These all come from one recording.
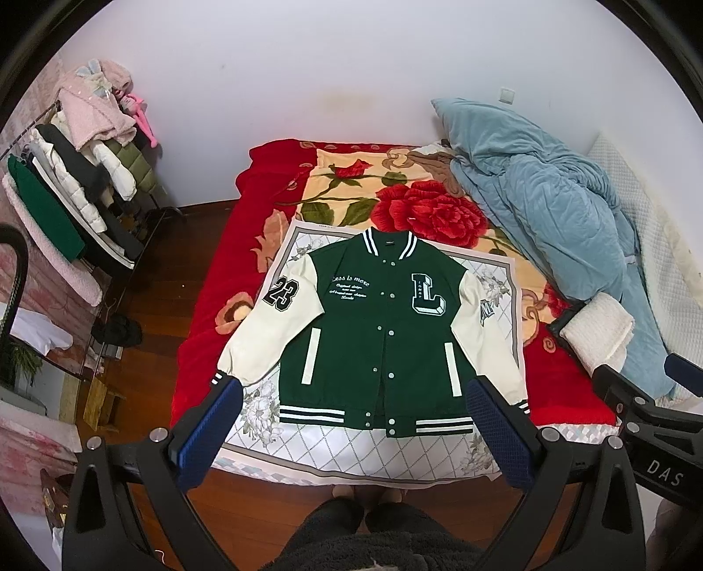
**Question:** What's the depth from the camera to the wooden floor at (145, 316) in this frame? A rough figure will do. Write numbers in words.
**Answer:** forty-nine inches

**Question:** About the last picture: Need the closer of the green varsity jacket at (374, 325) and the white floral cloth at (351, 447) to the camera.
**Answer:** the white floral cloth

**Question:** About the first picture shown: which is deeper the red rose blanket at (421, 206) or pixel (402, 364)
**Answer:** the red rose blanket at (421, 206)

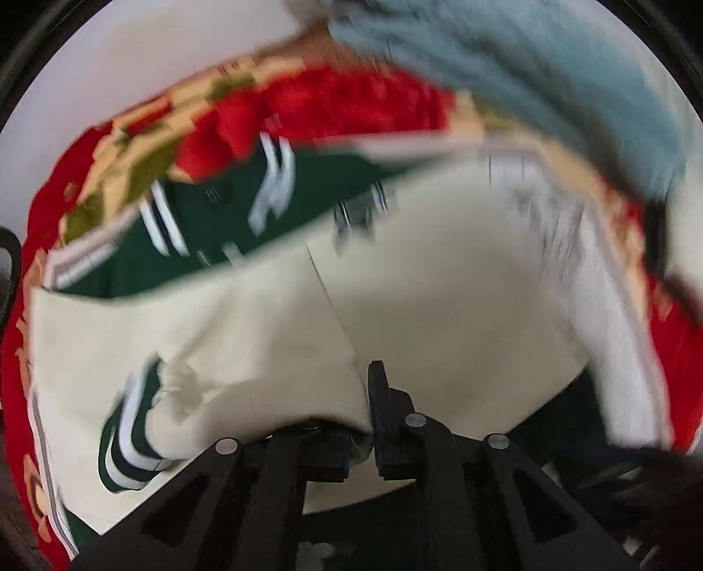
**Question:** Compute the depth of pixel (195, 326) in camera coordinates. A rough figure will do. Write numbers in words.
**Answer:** eight inches

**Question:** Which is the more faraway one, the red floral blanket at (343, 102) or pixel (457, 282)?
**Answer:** the red floral blanket at (343, 102)

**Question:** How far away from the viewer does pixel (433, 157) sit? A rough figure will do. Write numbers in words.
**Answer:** twelve inches

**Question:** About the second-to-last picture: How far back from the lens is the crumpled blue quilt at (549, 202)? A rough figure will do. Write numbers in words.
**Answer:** twenty-eight inches

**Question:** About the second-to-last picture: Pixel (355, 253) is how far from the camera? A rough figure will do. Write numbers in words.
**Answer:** thirty-four inches

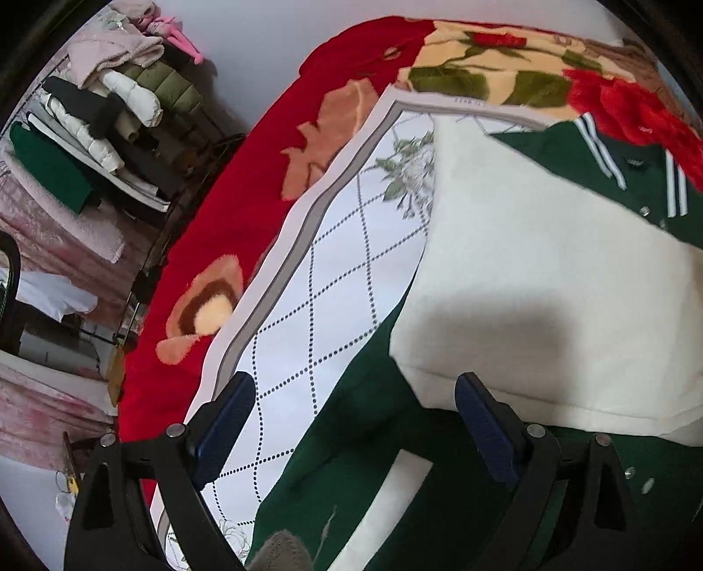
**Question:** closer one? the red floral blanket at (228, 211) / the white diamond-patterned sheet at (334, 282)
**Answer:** the white diamond-patterned sheet

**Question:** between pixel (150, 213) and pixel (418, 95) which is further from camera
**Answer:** pixel (150, 213)

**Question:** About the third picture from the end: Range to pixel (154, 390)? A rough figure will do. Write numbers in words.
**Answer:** forty-one inches

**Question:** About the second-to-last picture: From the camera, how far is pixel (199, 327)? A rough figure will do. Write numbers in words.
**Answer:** eight inches

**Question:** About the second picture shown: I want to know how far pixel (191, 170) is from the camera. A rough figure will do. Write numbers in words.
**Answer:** twelve inches

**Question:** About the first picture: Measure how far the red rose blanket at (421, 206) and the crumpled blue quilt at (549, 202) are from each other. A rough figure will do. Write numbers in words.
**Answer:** twenty inches

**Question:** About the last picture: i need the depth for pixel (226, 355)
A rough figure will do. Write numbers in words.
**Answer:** ten inches

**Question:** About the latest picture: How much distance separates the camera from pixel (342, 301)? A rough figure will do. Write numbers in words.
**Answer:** nine inches

